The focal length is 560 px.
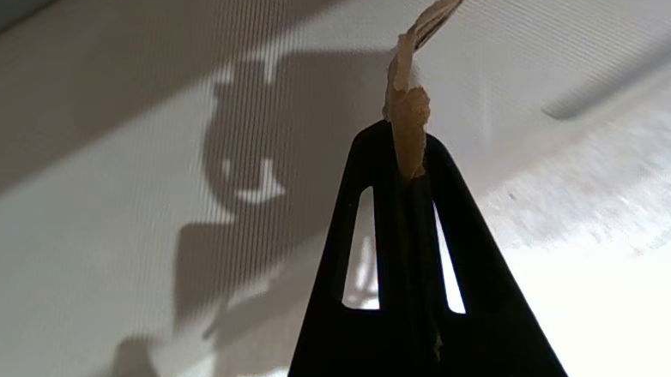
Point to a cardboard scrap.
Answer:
(411,108)

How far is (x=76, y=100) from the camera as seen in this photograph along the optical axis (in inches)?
8.22

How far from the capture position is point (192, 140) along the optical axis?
20.6 centimetres

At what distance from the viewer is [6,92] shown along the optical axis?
208 mm

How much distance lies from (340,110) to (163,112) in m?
0.07

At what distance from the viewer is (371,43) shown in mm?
211

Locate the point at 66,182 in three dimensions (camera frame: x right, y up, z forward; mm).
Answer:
(-97, 2, 204)

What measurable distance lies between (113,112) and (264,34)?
63 millimetres

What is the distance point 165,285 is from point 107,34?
0.317 ft

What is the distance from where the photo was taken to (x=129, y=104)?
0.684 ft

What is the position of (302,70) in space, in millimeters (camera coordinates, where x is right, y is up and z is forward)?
(-13, 44, 210)

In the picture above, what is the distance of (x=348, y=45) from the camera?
0.692 feet

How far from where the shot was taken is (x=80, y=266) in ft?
0.66

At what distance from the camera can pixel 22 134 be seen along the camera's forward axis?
0.21 meters
